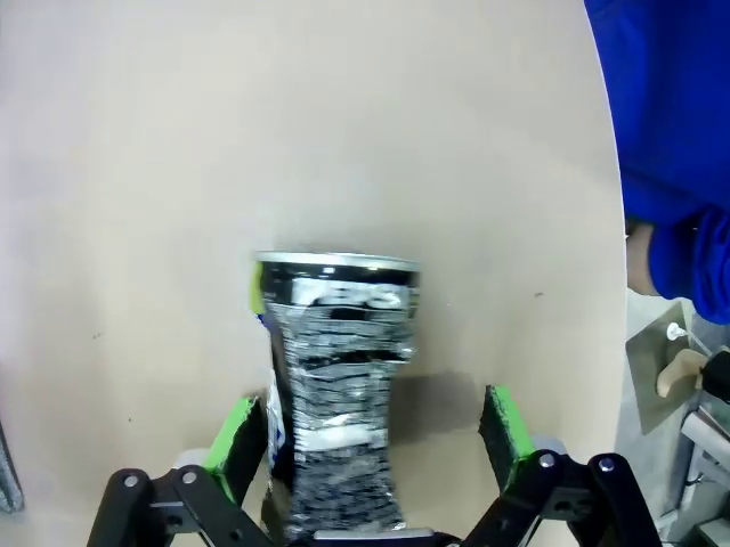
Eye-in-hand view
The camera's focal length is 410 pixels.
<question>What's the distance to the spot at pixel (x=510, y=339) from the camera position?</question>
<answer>Approximately 15.4 cm.</answer>
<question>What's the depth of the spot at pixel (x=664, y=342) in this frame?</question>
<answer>The depth is 109.3 cm.</answer>
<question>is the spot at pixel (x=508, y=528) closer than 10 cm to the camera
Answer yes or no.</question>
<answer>Yes</answer>
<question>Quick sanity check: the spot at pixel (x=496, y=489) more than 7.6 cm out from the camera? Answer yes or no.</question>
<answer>Yes</answer>
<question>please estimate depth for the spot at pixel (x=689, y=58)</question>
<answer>It's about 14.9 cm away.</answer>
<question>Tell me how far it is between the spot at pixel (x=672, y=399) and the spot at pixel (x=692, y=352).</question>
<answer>I get 21.7 cm.</answer>
